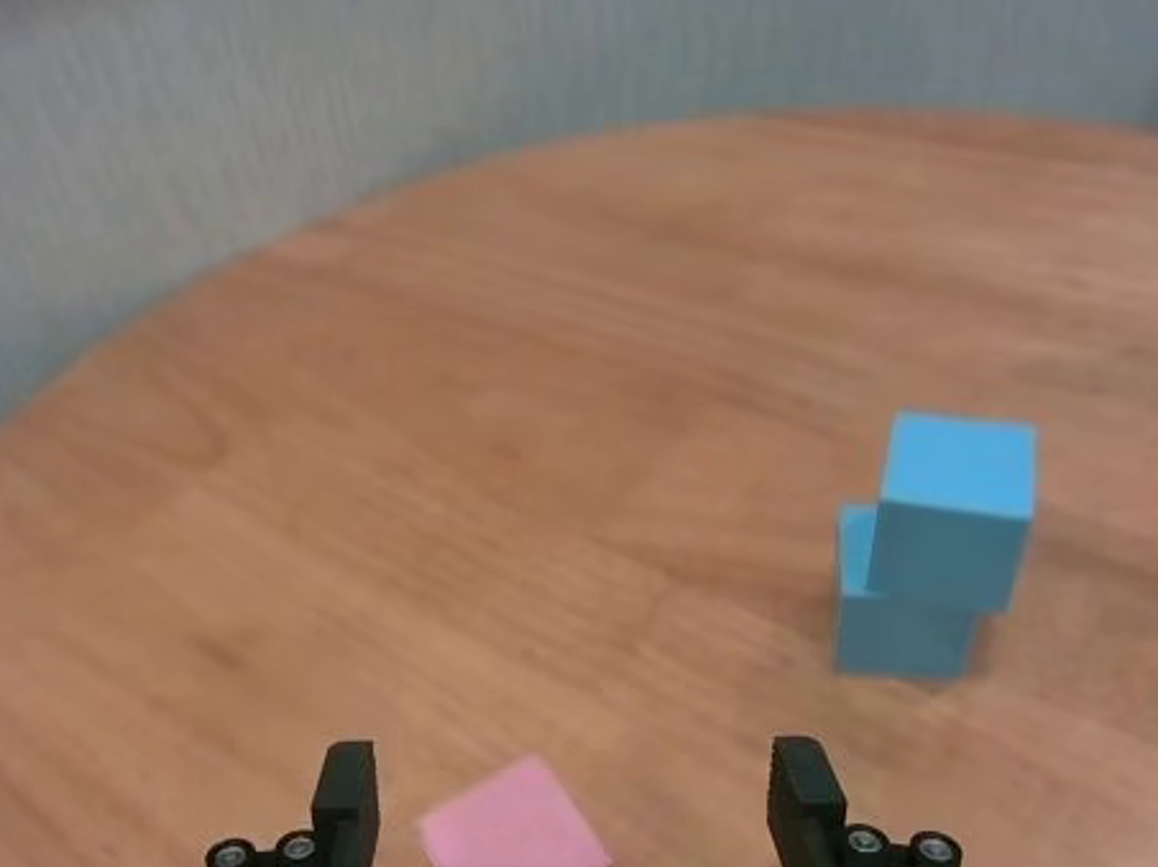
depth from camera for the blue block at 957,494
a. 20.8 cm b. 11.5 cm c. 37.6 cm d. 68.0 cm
a
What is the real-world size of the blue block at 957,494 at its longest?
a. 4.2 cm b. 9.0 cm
a
